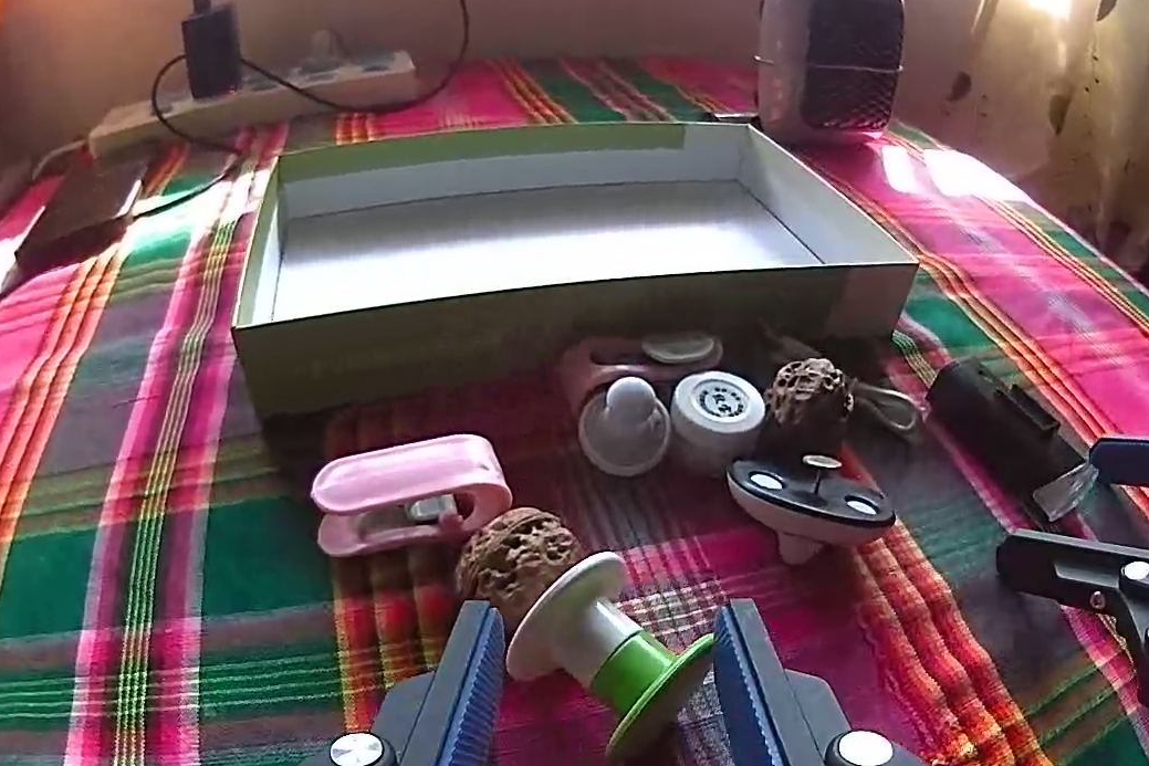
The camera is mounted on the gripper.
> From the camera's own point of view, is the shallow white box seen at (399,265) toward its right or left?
left
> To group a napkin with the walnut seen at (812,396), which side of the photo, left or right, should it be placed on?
right
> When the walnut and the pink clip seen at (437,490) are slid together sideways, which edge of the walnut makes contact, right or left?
left
